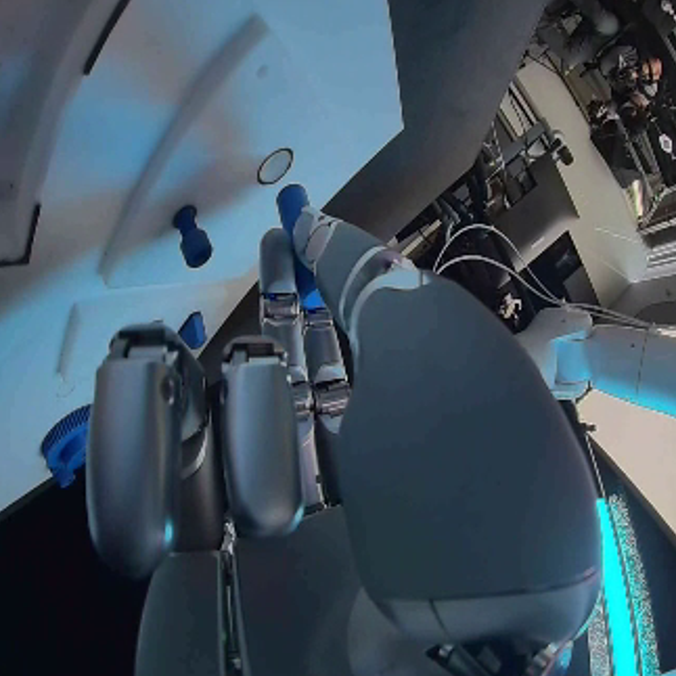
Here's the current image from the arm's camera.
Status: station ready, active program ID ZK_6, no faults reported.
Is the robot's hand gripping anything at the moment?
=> Yes, a blue peg-like object
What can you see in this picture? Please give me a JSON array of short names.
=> ["grey robotic hand", "blue objects", "white table", "black circle outline", "white cables", "glowing cyan light strip", "dark equipment in the background"]
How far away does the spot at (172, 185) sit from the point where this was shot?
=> 3.7 inches
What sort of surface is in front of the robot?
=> It is a pale, white-looking tabletop with a bluish tint from the lighting.
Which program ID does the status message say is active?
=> ZK_6
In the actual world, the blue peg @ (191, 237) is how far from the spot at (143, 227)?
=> 0.8 inches
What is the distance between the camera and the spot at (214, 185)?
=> 4.3 inches
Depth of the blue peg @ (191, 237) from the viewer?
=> 4.3 inches
